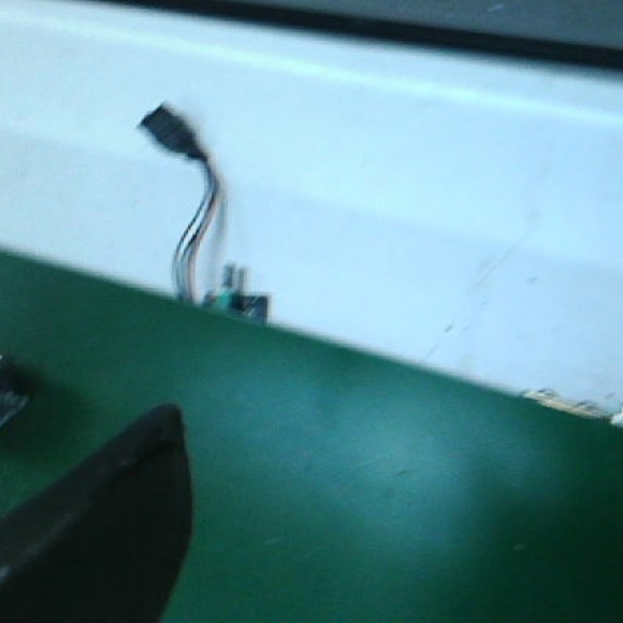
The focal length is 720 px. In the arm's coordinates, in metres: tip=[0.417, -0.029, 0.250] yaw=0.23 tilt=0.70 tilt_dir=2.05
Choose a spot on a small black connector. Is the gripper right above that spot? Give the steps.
Small black connector: at (171, 131)
Spot straight below the gripper: (505, 470)
Error right in the picture ≈ -0.173 m
Error up in the picture ≈ 0.183 m
Picture right, in the arm's axes = (cos(yaw), sin(yaw)) = (cos(0.23), sin(0.23)) = (0.974, 0.228)
Picture up, in the arm's axes = (-sin(yaw), cos(yaw)) = (-0.228, 0.974)
Move = error right × picture right + error up × picture up = -0.173 × (0.974, 0.228) + 0.183 × (-0.228, 0.974) = (-0.210, 0.139) m
Goal = tip + move = (0.417, -0.029) + (-0.210, 0.139) = (0.207, 0.110) m
Distance to move = √((-0.210)² + 0.139²) = 0.252 m
Lined up (within 0.02 m)? 0.252 ≥ 0.02, so no
